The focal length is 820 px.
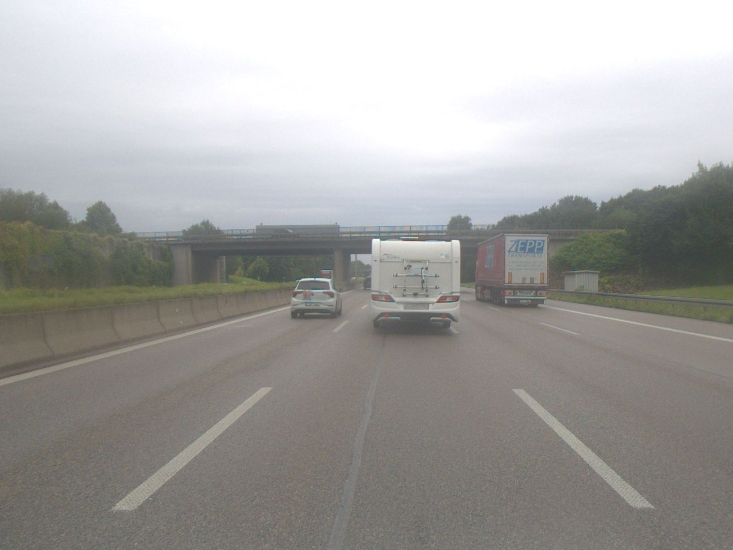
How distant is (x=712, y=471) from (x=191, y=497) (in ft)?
13.4

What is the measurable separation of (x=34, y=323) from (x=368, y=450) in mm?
9208

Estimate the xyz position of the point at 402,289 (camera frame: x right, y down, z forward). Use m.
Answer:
(0.92, 0.36, 21.11)

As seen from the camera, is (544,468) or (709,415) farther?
(709,415)

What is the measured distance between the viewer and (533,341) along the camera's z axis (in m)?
20.4

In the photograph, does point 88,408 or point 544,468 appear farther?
point 88,408

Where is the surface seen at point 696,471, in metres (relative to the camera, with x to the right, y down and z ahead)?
(2.69, 1.53, 6.50)

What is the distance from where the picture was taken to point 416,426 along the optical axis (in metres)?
8.46

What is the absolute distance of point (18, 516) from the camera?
5436 millimetres

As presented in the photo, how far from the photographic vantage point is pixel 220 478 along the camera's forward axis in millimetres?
6264

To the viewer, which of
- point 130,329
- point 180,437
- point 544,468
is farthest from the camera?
point 130,329

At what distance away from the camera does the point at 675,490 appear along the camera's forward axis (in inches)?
233

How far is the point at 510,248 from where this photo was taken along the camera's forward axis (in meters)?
44.3

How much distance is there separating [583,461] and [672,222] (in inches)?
3012

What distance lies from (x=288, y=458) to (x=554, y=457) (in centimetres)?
230

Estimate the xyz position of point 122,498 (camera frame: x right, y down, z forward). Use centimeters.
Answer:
(-167, 146, 574)

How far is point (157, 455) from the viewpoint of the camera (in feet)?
23.0

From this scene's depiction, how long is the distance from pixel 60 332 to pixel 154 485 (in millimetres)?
10294

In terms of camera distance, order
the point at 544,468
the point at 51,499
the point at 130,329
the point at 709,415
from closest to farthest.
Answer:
the point at 51,499, the point at 544,468, the point at 709,415, the point at 130,329

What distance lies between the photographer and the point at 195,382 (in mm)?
12013

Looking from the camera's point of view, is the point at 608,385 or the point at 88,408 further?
the point at 608,385

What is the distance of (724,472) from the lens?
256 inches

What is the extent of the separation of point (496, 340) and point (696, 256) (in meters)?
62.4
